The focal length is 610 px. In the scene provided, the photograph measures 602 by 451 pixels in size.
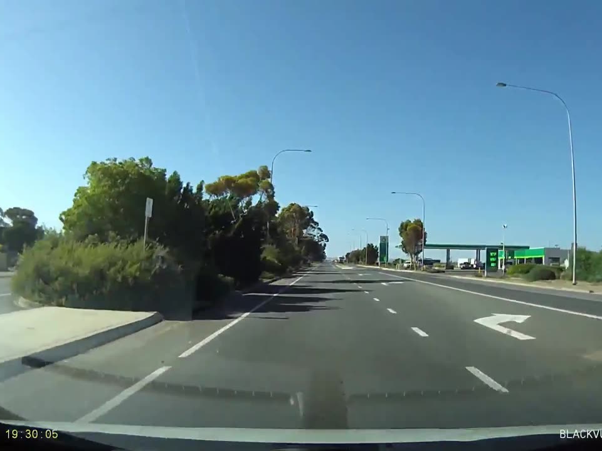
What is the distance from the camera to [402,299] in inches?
1029

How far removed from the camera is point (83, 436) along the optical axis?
16.7ft

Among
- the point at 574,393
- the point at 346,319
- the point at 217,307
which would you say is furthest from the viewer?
the point at 217,307

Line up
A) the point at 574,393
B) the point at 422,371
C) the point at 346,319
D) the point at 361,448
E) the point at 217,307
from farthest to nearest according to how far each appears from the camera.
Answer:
the point at 217,307 → the point at 346,319 → the point at 422,371 → the point at 574,393 → the point at 361,448

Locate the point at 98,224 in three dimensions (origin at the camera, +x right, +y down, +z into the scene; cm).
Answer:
(-805, -4, 2442)

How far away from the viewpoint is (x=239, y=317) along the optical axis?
18042 mm

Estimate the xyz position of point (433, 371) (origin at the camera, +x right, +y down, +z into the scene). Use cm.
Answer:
(199, 220, 904)

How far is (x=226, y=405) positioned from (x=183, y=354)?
13.6 ft

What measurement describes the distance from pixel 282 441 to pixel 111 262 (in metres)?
14.9

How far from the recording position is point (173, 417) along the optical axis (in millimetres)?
6407

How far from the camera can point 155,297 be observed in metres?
19.6

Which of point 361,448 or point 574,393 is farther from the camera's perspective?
point 574,393

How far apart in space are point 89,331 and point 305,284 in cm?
2919

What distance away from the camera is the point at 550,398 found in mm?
7296

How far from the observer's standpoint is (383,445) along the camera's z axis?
15.9 feet

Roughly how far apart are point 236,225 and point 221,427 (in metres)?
27.8

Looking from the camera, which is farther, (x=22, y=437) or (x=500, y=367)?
(x=500, y=367)

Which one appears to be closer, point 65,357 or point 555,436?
point 555,436

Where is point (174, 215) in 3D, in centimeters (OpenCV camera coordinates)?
(-530, -40, 2556)

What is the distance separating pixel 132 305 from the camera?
742 inches

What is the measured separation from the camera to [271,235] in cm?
6220

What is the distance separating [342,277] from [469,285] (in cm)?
1747

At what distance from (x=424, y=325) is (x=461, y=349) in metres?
4.49
